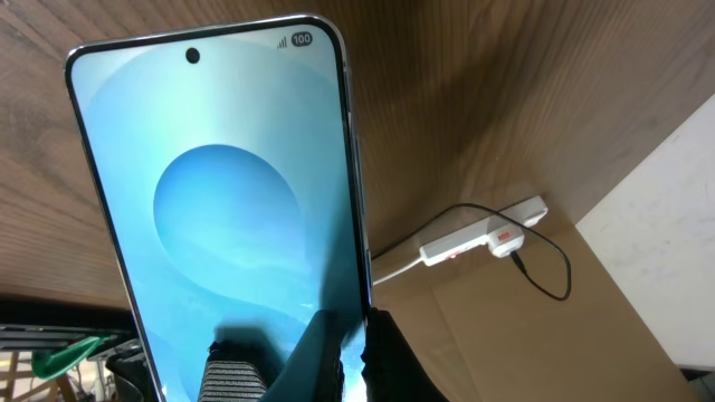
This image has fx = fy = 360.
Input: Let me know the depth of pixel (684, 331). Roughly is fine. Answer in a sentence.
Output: The camera sees pixel (684, 331) at a depth of 74 cm.
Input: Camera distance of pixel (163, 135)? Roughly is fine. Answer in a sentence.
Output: Pixel (163, 135) has a depth from the camera of 8 cm.
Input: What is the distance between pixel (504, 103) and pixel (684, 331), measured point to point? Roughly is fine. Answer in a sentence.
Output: Measured point to point, pixel (504, 103) and pixel (684, 331) are 78 cm apart.
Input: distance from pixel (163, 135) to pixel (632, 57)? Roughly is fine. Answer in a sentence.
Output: In the real scene, pixel (163, 135) and pixel (632, 57) are separated by 37 cm, point to point.
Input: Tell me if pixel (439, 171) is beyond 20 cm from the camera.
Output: Yes
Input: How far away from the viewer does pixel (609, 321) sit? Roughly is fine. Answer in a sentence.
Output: The estimated depth of pixel (609, 321) from the camera is 86 cm.
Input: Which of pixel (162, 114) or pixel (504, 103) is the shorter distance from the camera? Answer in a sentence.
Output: Of pixel (162, 114) and pixel (504, 103), the one in front from the camera's view is pixel (162, 114).
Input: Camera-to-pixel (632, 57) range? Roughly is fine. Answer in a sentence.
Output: By my estimate, pixel (632, 57) is 30 cm from the camera.
